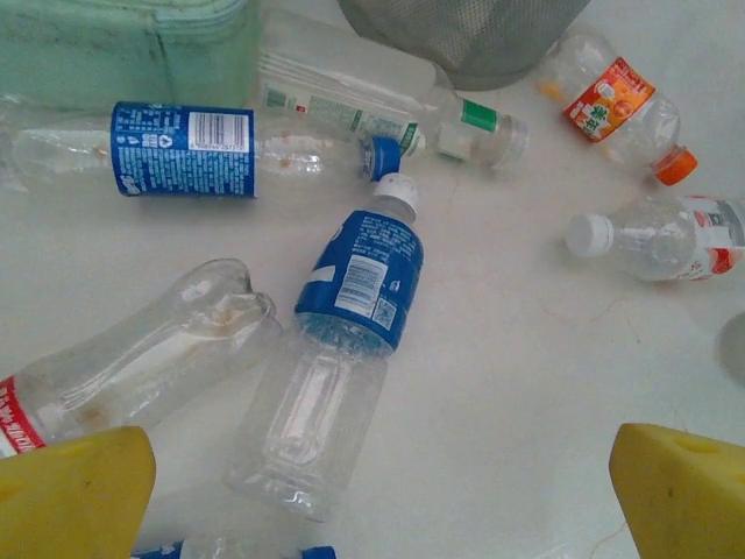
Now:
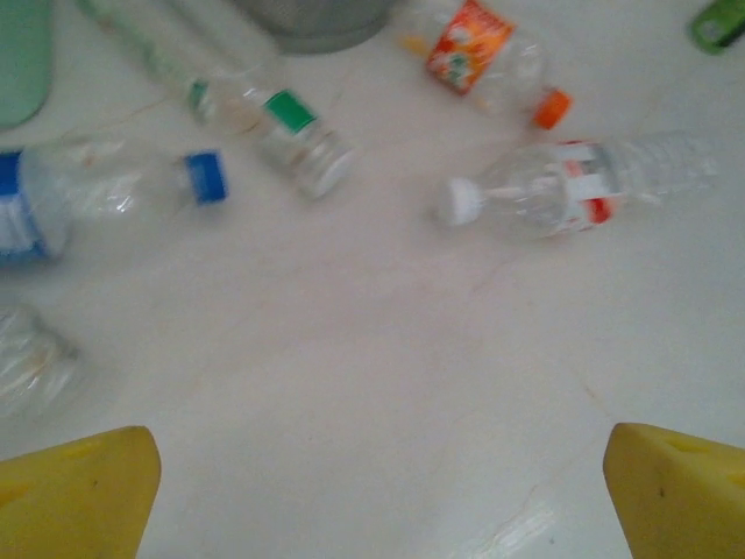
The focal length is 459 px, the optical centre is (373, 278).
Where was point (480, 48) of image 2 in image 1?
[622, 104]
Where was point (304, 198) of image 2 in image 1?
[452, 212]
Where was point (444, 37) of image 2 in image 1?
[590, 90]
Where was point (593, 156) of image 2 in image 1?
[718, 211]
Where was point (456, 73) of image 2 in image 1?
[595, 123]
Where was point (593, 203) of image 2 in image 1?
[717, 252]
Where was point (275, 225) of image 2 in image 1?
[426, 231]
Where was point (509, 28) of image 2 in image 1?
[651, 90]
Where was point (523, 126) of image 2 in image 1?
[643, 178]
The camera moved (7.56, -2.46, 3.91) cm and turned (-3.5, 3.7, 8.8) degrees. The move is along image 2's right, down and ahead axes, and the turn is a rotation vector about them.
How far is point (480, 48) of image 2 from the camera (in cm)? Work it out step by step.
Same point in image 1: (622, 104)
Lens distortion: small
Corrected for the turn = (622, 104) rotated by (3.5, -3.7, -8.8) degrees = (560, 43)
Parallax in x = 560 - 480 = 80 px
Pixels from centre = 560 - 373 = 187 px
Depth = (focal length * move right - pixels from centre * move ahead) / parallax = (459 * 7.56 - 187 * 3.91) / 80 = (3470.04 - 731.17) / 80 = 2738.87 / 80 = 34.2 cm
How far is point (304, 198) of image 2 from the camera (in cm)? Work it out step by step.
Same point in image 1: (452, 212)
Lens distortion: small
Corrected for the turn = (452, 212) rotated by (3.5, -3.7, -8.8) degrees = (409, 175)
Parallax in x = 409 - 304 = 105 px
Pixels from centre = 409 - 373 = 36 px
Depth = (focal length * move right - pixels from centre * move ahead) / parallax = (459 * 7.56 - 36 * 3.91) / 105 = (3470.04 - 140.76) / 105 = 3329.28 / 105 = 31.7 cm
